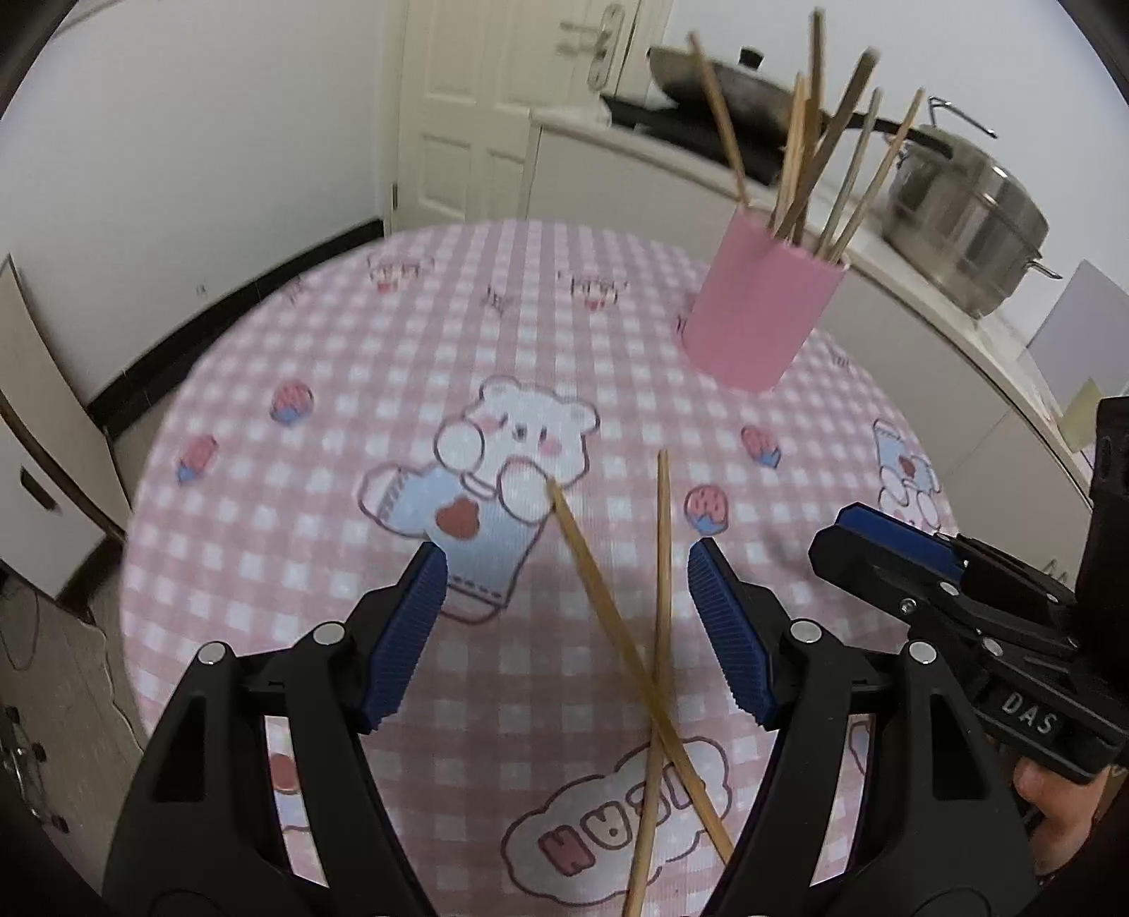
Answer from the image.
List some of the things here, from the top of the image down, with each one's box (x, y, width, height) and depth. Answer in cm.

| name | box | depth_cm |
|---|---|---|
| frying pan | [648, 45, 304, 113] | 43.2 |
| wooden chopstick | [769, 73, 38, 158] | 23.1 |
| black stove | [601, 95, 182, 92] | 45.1 |
| pink cup | [682, 207, 164, 185] | 22.9 |

